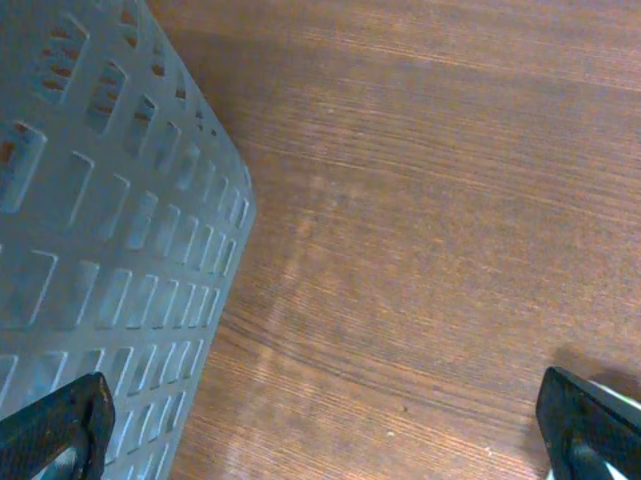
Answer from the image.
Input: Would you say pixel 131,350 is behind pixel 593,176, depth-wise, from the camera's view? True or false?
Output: False.
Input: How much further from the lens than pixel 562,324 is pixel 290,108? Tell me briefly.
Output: About 0.092 metres.
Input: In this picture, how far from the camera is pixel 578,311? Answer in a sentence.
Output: The camera is 0.297 metres from pixel 578,311.
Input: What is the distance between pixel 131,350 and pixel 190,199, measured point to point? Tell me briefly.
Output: Somewhere around 0.084 metres.
